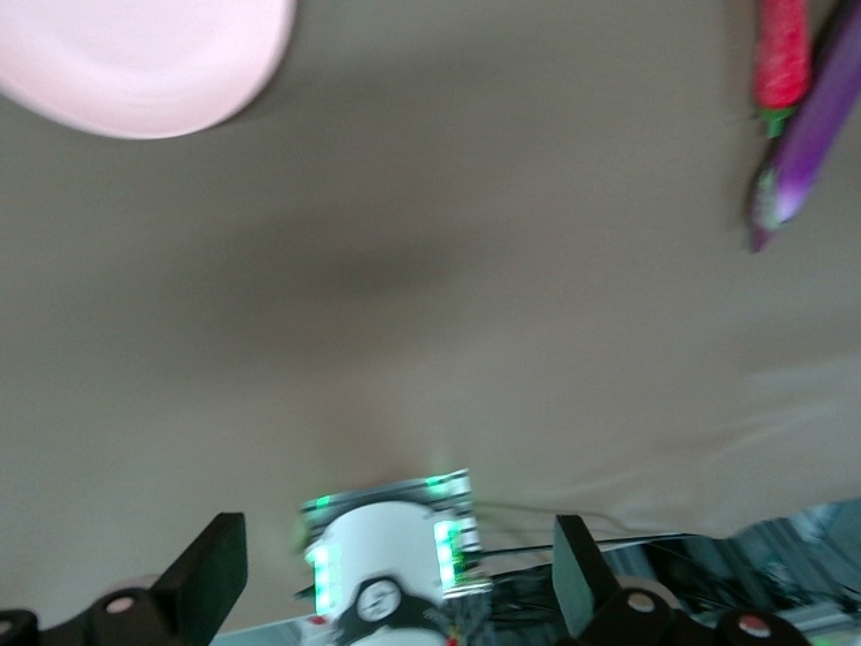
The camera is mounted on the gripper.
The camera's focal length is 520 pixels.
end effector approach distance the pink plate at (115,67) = 16.6 centimeters
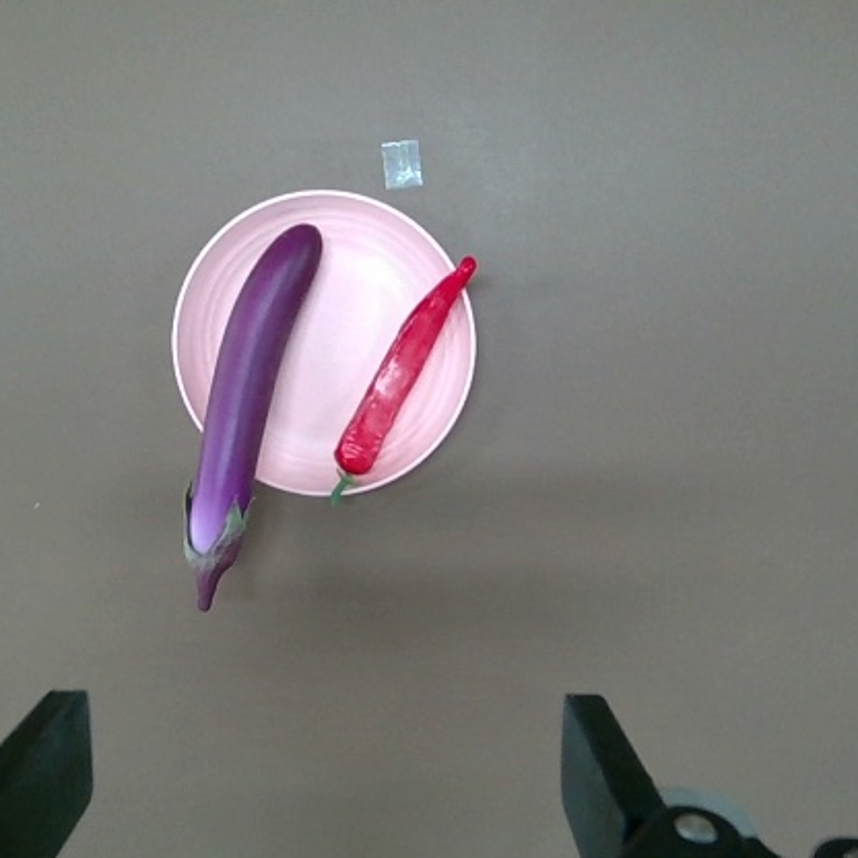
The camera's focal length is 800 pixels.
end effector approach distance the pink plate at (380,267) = 36.7 centimeters
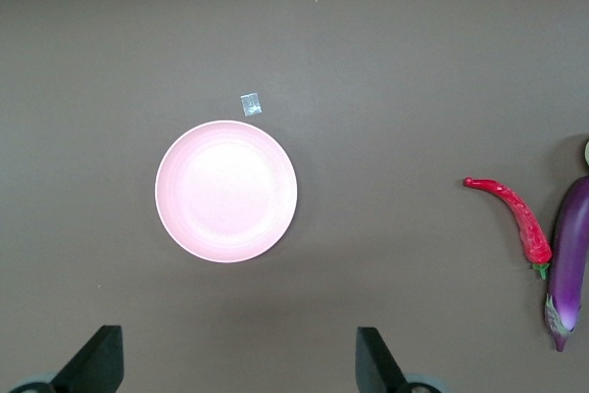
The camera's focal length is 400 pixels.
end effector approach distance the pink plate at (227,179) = 39.6 centimeters
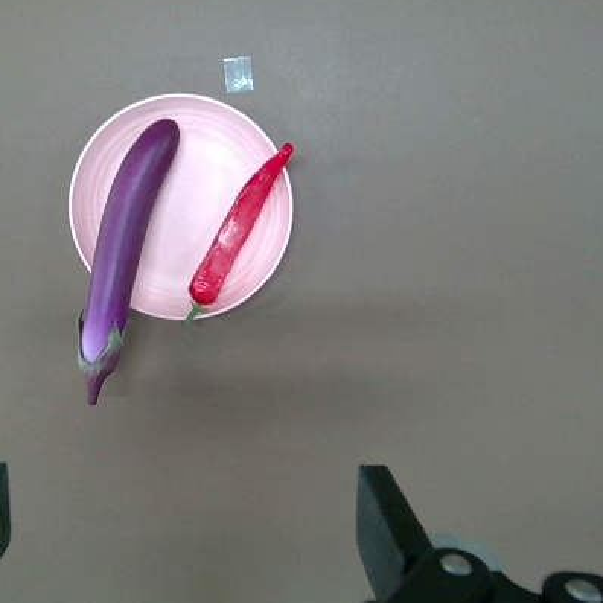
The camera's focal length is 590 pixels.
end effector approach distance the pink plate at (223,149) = 36.6 centimeters
